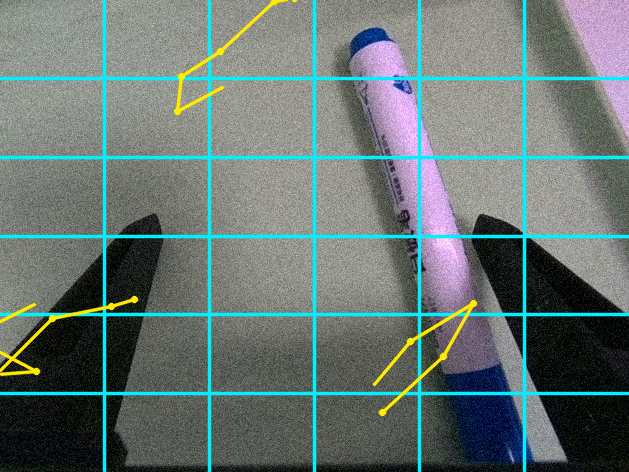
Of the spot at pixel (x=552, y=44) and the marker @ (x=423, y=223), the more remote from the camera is the spot at pixel (x=552, y=44).
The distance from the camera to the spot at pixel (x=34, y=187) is 13.2 cm.
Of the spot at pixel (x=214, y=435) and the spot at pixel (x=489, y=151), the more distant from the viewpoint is the spot at pixel (x=489, y=151).
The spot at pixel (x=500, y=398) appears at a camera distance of 11.2 cm.
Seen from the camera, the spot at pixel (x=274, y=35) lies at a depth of 15.2 cm.
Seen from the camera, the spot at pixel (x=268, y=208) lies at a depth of 13.6 cm.
